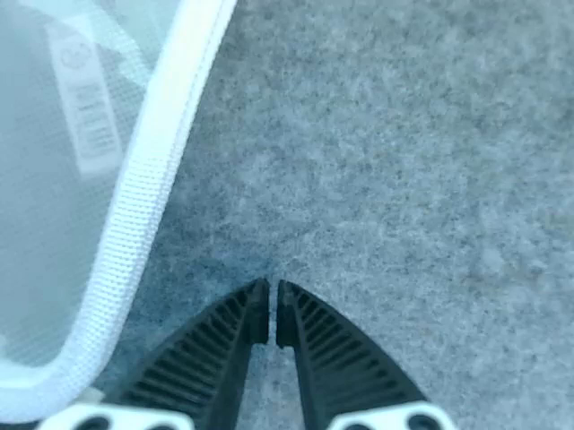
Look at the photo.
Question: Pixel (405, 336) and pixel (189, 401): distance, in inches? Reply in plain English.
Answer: The distance from pixel (405, 336) to pixel (189, 401) is 3.0 inches.

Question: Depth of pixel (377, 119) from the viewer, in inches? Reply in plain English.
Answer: The estimated depth of pixel (377, 119) from the camera is 5.7 inches.

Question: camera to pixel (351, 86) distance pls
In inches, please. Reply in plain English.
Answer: From where the picture was taken, pixel (351, 86) is about 5.8 inches away.

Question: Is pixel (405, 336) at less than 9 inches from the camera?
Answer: yes

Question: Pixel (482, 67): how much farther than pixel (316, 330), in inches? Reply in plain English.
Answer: Behind pixel (316, 330), at a greater camera distance, sits pixel (482, 67), by 1.7 inches.

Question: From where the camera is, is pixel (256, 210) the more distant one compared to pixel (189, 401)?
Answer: yes

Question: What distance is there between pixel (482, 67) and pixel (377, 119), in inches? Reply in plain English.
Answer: From pixel (482, 67) to pixel (377, 119) it is 1.7 inches.

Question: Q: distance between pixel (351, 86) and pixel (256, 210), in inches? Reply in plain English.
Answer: Measured point to point, pixel (351, 86) and pixel (256, 210) are 2.2 inches apart.

